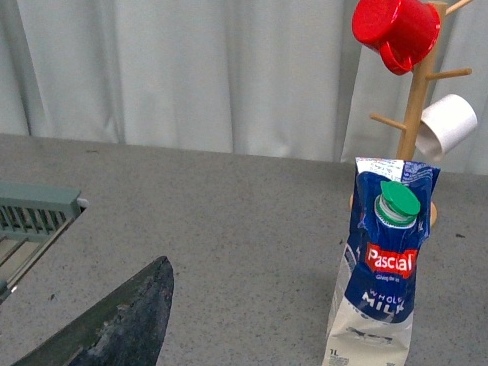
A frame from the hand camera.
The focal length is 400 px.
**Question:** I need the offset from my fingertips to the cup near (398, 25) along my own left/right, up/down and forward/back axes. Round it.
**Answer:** Travel 0.09m to the right, 0.02m up and 0.35m forward.

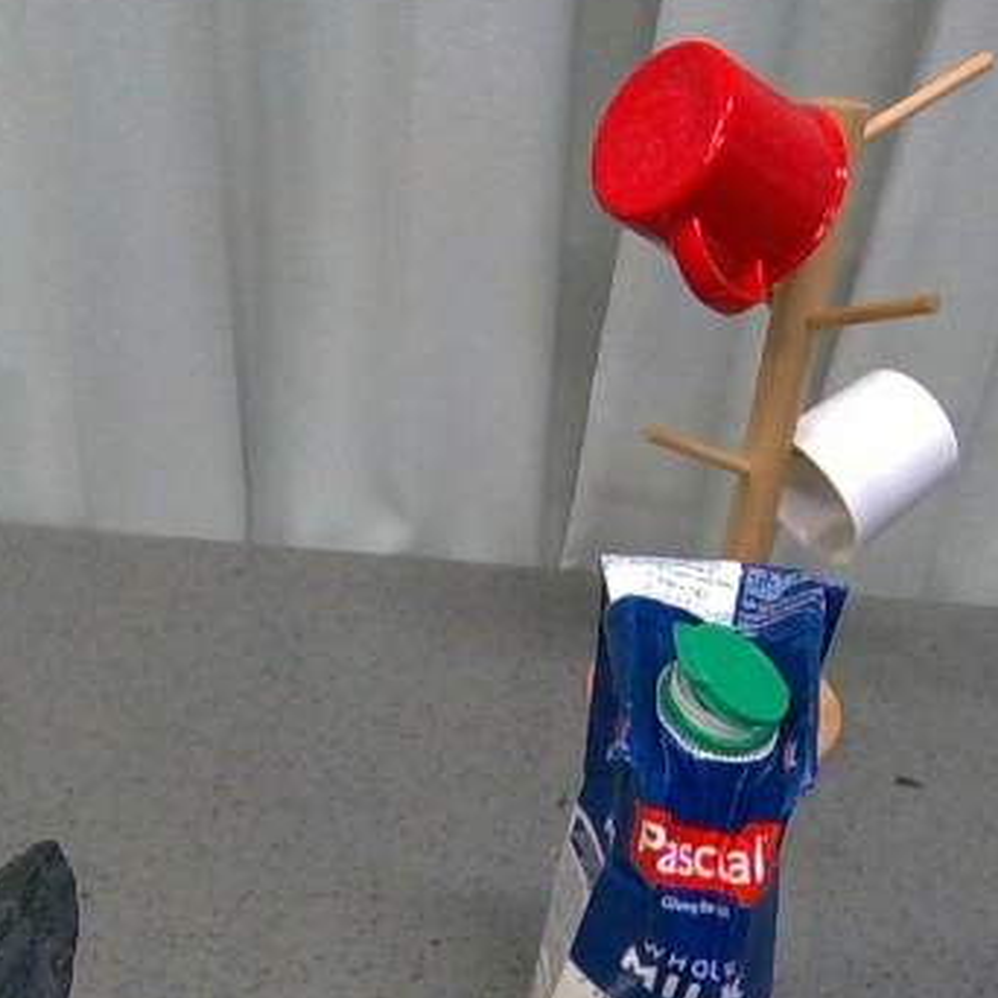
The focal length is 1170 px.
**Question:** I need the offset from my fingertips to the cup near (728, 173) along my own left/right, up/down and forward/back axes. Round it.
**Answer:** Travel 0.09m to the right, 0.02m up and 0.35m forward.

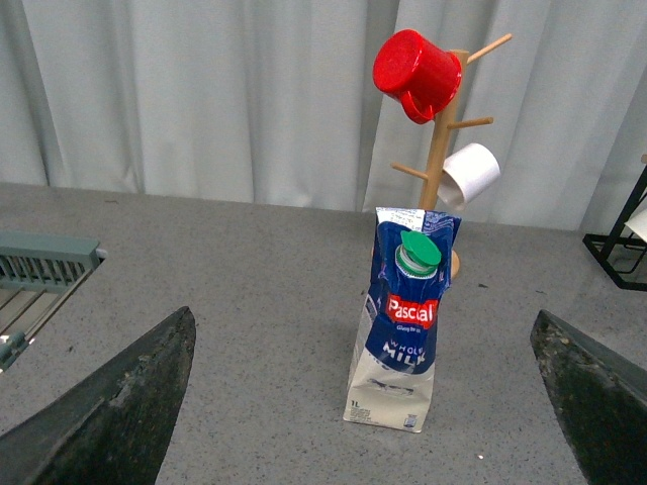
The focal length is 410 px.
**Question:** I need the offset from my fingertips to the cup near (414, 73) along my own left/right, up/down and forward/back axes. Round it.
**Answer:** Travel 0.08m to the right, 0.02m up and 0.35m forward.

